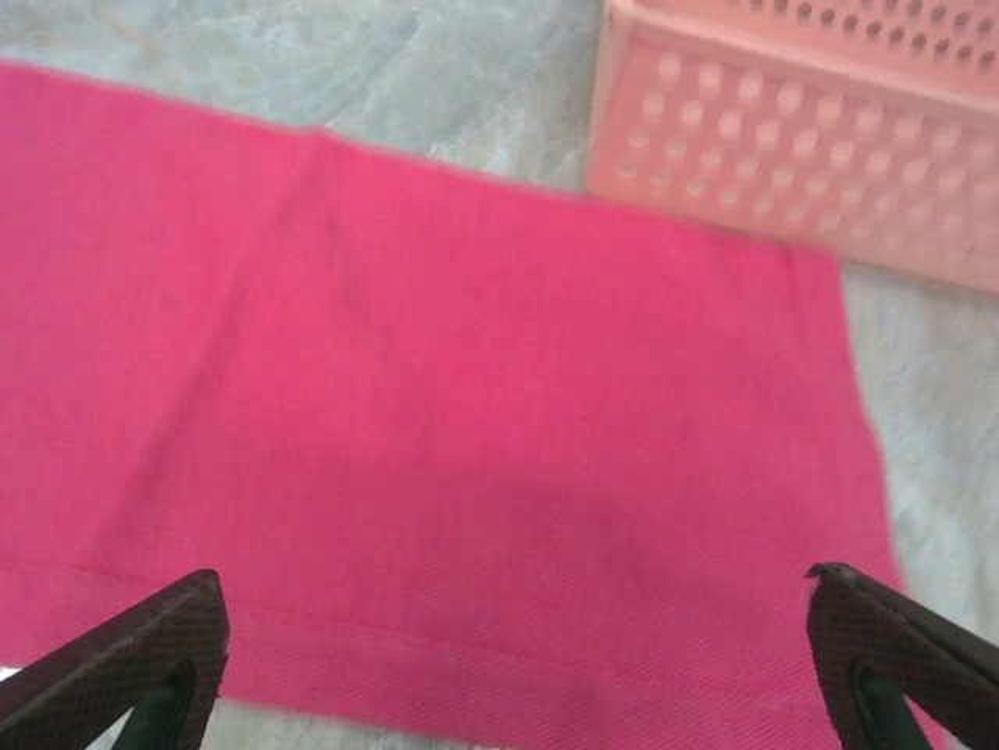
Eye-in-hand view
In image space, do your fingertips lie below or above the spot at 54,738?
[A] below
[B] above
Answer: [B]
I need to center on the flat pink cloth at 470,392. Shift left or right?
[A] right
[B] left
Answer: [B]
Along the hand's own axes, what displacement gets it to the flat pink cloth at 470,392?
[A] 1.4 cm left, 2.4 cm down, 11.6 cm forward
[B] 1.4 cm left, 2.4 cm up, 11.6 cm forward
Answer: [A]
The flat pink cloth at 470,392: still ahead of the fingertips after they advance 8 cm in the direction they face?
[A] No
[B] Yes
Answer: [B]
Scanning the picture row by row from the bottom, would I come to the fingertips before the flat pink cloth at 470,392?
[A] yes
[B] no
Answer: [A]
